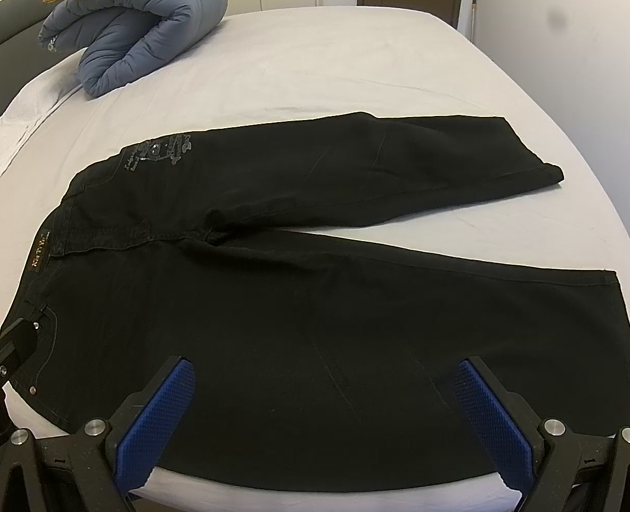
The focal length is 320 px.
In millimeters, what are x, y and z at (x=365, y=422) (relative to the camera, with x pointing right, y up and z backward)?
(43, -144, -245)

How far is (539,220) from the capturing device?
384mm

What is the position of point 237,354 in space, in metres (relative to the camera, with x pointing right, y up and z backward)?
(-0.074, -0.091, -0.282)

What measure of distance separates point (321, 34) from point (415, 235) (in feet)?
3.075

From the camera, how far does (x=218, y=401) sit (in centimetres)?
25.7

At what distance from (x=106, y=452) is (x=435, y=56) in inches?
41.92

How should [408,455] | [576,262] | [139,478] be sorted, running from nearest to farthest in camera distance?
1. [139,478]
2. [408,455]
3. [576,262]

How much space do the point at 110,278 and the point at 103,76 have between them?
970mm

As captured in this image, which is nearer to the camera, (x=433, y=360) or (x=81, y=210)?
(x=433, y=360)

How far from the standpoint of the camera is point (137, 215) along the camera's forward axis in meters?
0.383

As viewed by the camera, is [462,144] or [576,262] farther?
[462,144]

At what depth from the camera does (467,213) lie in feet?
1.287

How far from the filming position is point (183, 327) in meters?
0.297

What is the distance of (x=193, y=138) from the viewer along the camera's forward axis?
0.496 meters

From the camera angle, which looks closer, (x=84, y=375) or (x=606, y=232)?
(x=84, y=375)

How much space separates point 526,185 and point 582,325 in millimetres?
249

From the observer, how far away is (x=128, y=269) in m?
0.335

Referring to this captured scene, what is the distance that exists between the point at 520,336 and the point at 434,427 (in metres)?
0.137

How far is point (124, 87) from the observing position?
0.808 metres

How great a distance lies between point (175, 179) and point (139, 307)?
20.4 centimetres

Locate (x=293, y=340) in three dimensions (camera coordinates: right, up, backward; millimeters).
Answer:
(-20, -79, -290)

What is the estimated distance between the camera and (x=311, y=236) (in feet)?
1.165

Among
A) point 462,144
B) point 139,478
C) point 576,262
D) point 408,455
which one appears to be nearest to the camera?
point 139,478
